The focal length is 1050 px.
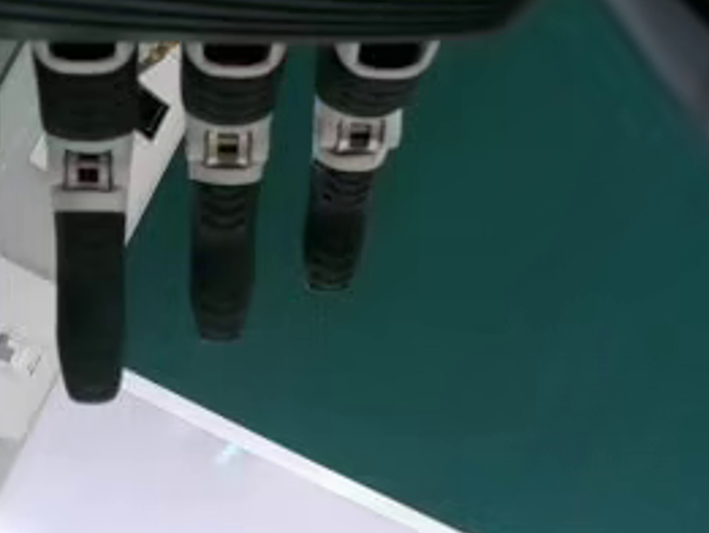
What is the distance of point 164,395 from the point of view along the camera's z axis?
0.506 metres

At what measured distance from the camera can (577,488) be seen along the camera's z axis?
22.11 inches

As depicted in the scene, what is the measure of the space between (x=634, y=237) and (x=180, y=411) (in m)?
0.269

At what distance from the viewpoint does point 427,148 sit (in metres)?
0.560

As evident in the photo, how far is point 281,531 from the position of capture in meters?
0.516

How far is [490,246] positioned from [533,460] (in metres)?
0.116

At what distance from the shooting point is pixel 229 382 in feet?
1.694

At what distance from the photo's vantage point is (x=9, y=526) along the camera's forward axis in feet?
1.563

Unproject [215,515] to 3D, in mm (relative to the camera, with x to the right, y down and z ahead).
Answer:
(-66, 123, 508)

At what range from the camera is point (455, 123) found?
56.3 centimetres

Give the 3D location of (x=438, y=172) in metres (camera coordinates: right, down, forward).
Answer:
(0.045, -0.049, 0.558)

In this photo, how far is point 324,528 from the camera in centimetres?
52.2

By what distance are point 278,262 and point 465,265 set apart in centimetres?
9.9

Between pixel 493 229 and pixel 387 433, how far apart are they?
0.122m

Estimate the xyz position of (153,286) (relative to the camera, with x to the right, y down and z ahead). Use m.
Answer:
(-0.100, 0.010, 0.518)

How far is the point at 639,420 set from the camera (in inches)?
22.65

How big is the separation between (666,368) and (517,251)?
0.367 ft

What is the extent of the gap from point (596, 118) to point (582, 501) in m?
0.211
